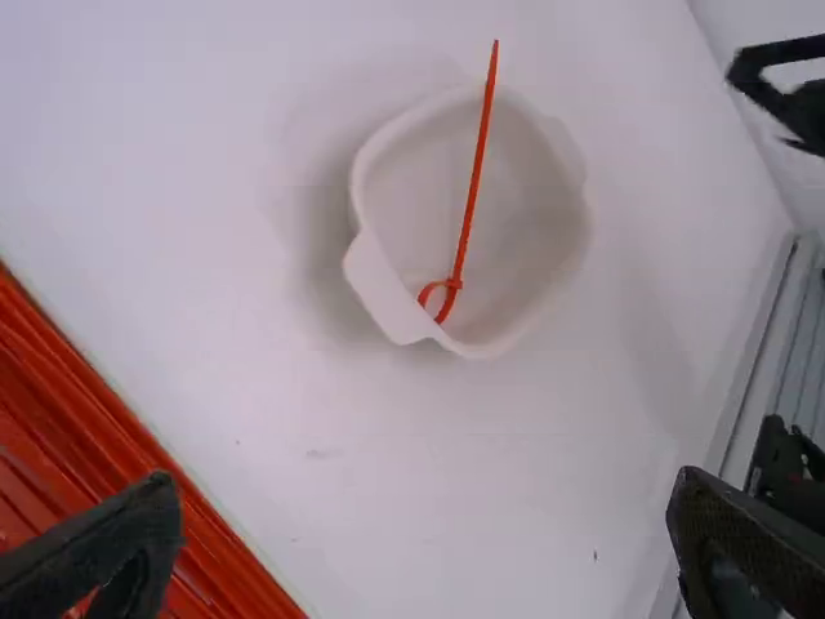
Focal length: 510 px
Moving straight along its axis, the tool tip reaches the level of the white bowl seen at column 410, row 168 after 270 mm.
